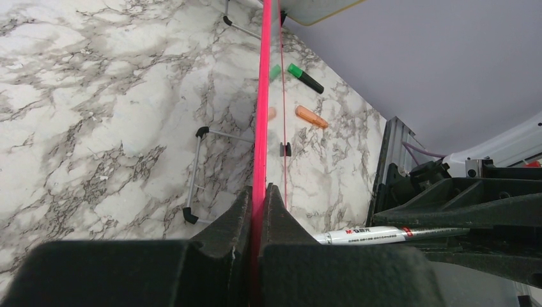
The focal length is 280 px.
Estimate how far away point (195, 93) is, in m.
0.476
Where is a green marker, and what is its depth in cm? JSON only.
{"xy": [294, 70], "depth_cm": 66.4}
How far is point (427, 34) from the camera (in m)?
0.691
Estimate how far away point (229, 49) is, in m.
0.586
